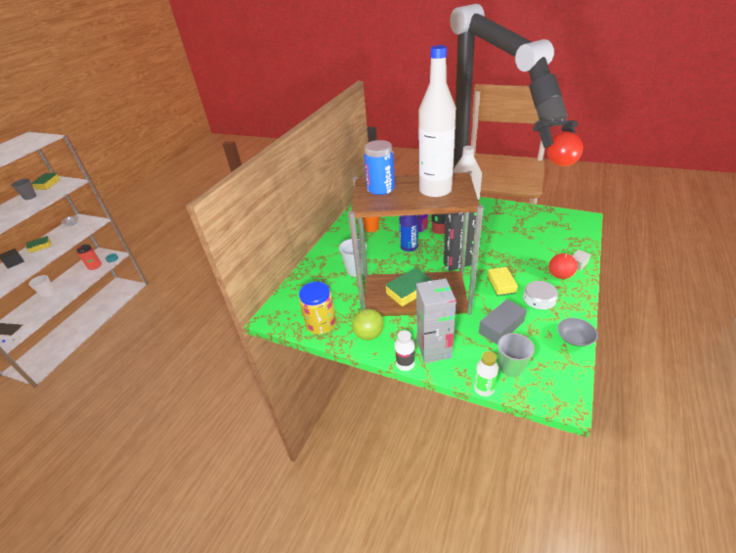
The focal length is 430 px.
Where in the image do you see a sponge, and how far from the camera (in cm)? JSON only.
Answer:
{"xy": [406, 286], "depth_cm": 117.9}

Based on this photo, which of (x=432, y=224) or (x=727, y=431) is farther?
(x=727, y=431)

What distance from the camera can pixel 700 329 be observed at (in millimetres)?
1976

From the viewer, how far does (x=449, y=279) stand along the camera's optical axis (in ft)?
4.064

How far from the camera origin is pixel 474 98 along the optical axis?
7.647 feet

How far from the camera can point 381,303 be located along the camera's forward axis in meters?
1.184

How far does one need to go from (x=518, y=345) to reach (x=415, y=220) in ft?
1.662

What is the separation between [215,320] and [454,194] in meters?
1.711

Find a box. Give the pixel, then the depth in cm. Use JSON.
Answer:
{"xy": [435, 320], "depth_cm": 94.0}

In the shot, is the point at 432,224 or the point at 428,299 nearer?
the point at 428,299

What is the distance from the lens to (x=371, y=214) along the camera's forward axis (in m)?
0.958

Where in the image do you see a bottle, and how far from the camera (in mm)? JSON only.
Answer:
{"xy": [409, 232], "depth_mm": 1330}

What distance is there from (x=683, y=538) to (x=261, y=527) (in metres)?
1.388

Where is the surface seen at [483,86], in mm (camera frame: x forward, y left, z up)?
(2278, -619, 1014)

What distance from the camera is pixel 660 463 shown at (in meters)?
1.529

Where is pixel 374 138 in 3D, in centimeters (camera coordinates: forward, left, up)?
(245.1, -4.2, 79.0)

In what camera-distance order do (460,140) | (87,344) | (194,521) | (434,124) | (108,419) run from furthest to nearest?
(87,344) > (108,419) > (194,521) > (460,140) > (434,124)

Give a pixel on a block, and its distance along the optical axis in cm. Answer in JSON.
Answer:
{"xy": [501, 321], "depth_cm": 105.9}

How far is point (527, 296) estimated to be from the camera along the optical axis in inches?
44.85

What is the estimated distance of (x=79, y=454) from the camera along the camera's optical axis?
176.0cm

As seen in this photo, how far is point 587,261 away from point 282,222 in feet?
2.984
